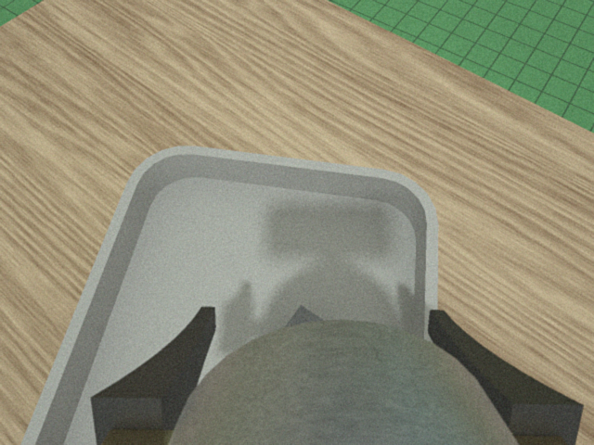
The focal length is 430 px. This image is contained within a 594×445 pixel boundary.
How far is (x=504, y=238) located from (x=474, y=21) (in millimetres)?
204

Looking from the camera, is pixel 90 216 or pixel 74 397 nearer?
pixel 74 397

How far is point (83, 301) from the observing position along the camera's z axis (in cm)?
22.4

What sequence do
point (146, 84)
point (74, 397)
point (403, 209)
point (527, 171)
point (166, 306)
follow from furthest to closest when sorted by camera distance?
point (146, 84) → point (527, 171) → point (403, 209) → point (166, 306) → point (74, 397)

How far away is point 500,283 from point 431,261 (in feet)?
0.186

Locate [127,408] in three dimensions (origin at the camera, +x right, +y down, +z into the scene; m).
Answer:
(-0.040, 0.044, 0.103)

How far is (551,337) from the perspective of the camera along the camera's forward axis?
241 millimetres

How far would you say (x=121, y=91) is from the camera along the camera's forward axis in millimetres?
331

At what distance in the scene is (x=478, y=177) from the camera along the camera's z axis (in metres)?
0.291

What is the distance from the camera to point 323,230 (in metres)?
0.270

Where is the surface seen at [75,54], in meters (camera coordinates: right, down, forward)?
(-0.180, -0.137, 0.350)

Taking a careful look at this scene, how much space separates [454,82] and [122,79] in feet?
0.843

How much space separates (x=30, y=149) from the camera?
30.6cm

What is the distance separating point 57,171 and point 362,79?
232 mm

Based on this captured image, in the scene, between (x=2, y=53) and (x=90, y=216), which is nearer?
(x=90, y=216)

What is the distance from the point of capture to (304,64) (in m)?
0.342

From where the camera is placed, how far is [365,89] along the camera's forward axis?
0.329m

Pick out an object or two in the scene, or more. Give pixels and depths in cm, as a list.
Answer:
- tray (238, 265): 26.0 cm
